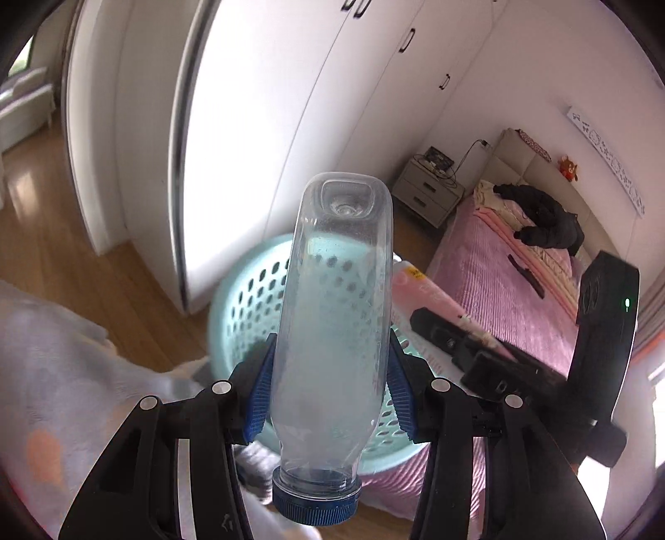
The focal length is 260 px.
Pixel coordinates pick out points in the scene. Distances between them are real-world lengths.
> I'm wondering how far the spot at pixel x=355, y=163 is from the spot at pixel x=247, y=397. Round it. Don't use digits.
One hundred twenty-three centimetres
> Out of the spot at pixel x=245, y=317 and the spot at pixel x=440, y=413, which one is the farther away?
The spot at pixel x=245, y=317
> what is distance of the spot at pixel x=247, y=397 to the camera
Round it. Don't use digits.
Seven centimetres
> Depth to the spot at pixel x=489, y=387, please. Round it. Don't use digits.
Nine centimetres
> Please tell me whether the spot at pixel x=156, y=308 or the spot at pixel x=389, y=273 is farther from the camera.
The spot at pixel x=156, y=308
